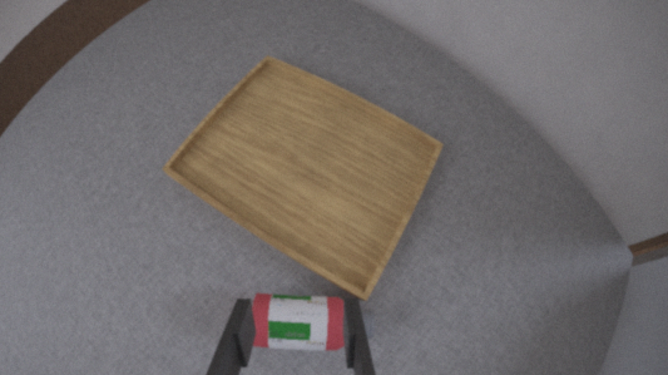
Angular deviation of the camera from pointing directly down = 23 degrees
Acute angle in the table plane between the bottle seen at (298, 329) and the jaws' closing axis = 3 degrees
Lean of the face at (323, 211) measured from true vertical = 90 degrees
